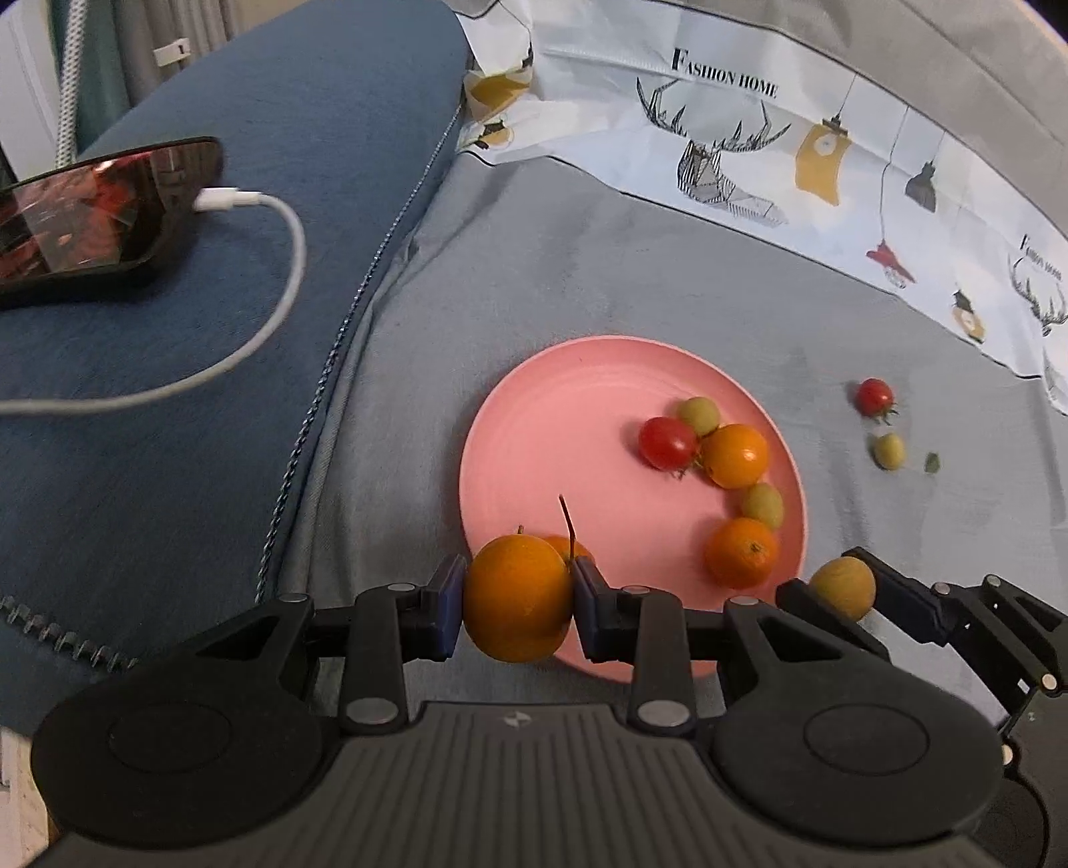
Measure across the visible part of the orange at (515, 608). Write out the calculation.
Physical span ~ 3.8 cm
Edge pixels: (501, 661), (536, 535)
Span in pixels = sqrt((536 - 501)**2 + (661 - 535)**2) = 131 px
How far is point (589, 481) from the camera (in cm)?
27.0
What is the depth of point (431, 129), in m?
0.330
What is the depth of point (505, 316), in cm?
30.8
